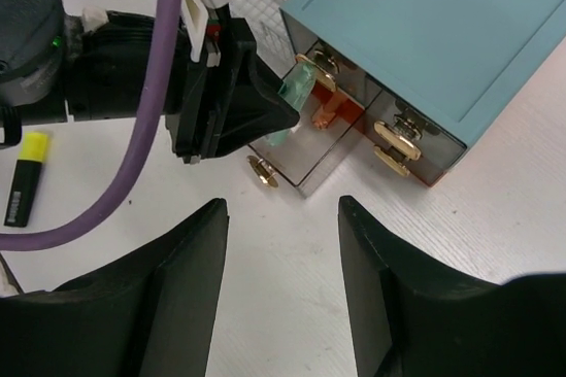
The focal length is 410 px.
Tip to tip, the yellow highlighter measures about 10.6 cm.
Edge to edge, the yellow highlighter spans 2.6 cm.
